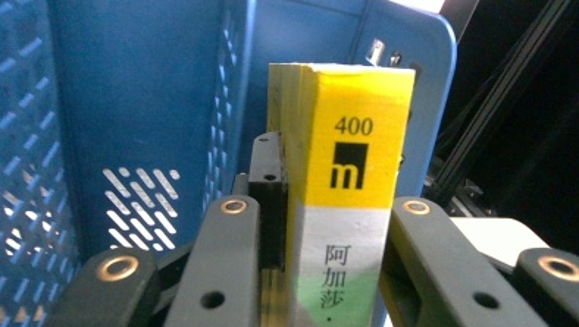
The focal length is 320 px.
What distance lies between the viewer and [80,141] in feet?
0.628

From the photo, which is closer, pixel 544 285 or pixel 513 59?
pixel 544 285

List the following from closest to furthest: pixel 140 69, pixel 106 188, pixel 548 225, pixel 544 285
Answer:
1. pixel 544 285
2. pixel 140 69
3. pixel 106 188
4. pixel 548 225

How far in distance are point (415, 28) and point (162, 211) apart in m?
0.205

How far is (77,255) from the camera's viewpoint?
0.218 metres

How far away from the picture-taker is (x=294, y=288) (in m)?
0.071

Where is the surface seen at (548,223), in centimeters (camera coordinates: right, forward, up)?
(101.7, 125.0, -23.7)

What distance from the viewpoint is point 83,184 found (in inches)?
8.18

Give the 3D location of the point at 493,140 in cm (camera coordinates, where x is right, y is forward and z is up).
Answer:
(89.2, 139.8, 10.3)

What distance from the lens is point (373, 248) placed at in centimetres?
6.9

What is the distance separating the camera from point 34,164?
143 mm

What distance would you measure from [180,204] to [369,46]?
0.171 meters

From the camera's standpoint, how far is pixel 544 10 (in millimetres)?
1154

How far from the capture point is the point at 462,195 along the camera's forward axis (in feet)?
5.185

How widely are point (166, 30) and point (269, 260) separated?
141 mm

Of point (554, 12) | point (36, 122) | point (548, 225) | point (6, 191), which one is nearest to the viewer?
point (6, 191)

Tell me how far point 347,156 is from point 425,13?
0.356 feet

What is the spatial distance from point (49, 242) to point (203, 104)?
11.2 cm

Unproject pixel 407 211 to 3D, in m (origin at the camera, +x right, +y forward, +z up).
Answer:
(0.028, 0.076, -0.012)

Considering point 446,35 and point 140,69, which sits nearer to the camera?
point 446,35

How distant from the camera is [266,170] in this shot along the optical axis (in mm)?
90

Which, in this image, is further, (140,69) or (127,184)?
(127,184)

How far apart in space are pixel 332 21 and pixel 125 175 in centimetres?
16.6
